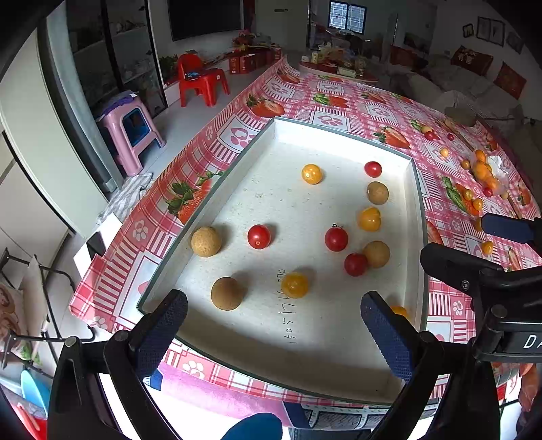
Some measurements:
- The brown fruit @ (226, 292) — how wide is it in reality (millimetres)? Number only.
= 24
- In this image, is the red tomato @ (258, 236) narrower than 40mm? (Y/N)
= Y
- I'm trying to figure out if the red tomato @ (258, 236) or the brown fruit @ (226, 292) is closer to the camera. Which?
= brown fruit
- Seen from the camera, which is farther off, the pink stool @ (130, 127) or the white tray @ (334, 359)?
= pink stool
